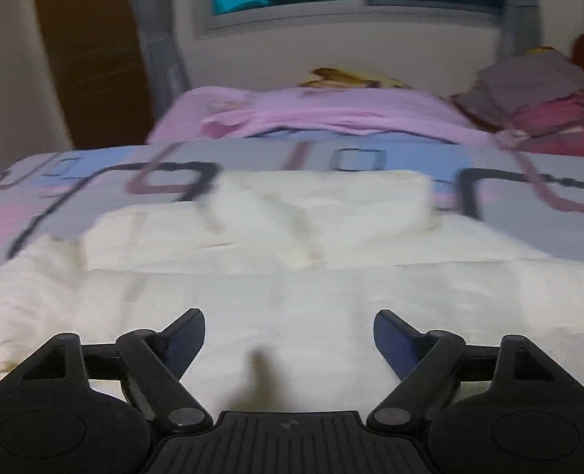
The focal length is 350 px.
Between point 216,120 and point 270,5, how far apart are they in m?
1.29

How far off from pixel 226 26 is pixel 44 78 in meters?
1.44

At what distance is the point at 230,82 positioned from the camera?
1733mm

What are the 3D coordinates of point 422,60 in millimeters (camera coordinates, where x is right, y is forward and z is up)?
(644, 1488, 870)

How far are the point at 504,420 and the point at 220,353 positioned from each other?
194 millimetres

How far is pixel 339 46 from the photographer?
1534 mm

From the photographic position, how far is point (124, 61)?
5.661 feet

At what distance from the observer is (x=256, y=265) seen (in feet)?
0.94

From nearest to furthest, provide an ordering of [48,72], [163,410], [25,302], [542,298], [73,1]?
[163,410], [542,298], [25,302], [73,1], [48,72]

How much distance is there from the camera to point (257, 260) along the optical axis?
0.948 ft

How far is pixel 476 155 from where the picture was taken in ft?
1.44

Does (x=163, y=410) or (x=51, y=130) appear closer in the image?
(x=163, y=410)

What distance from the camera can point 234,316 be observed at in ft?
0.78

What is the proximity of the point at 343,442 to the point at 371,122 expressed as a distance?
62.2 cm

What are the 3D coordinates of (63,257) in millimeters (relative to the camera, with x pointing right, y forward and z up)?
(-240, 312, -22)

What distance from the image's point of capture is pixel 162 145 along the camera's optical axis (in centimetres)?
58.3

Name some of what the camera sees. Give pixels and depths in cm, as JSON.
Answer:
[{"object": "brown door", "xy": [82, 28], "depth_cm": 161.1}, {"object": "pink blanket", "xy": [327, 114], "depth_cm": 64.3}]

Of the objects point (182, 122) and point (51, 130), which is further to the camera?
point (51, 130)
